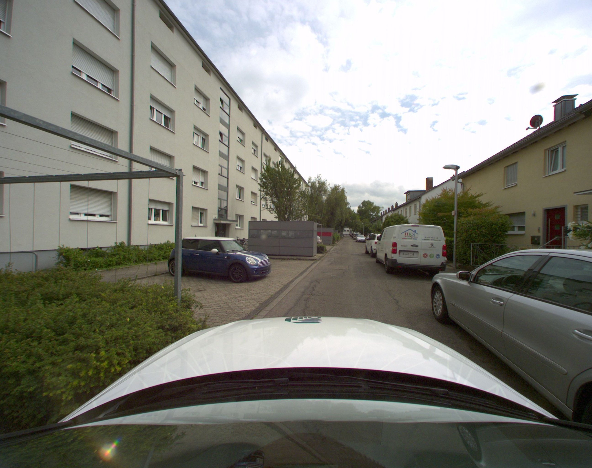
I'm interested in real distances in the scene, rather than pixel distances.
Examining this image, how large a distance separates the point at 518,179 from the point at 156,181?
1940cm

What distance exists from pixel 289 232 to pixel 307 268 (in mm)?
5254

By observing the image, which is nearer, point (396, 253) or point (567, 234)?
point (567, 234)

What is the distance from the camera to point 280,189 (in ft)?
62.1

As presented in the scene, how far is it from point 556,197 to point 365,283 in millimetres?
9779

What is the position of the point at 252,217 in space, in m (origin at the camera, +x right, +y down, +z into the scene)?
(-5.47, -1.78, 25.67)

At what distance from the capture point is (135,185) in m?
11.2

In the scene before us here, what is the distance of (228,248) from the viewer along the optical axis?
7.52 metres

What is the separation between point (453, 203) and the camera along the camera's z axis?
12056 mm

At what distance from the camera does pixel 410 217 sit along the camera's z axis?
31705 mm

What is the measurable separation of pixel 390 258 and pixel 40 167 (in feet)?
41.7

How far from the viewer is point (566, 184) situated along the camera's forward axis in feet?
29.4

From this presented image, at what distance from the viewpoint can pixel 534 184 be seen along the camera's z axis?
34.4ft

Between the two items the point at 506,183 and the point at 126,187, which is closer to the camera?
the point at 126,187

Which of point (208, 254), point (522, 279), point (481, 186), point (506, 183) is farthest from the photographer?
point (481, 186)

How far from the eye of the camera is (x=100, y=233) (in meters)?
9.62

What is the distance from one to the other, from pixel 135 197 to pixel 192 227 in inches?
178

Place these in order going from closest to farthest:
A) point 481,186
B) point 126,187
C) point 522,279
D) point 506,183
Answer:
point 522,279
point 126,187
point 506,183
point 481,186

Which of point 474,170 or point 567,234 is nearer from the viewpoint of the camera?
point 567,234

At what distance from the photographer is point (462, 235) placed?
29.7ft

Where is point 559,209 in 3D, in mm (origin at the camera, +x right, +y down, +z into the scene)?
(10968, -945, 9357)

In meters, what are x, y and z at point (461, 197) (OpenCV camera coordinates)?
(8.87, -1.90, 12.16)

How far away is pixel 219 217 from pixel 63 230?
1054cm
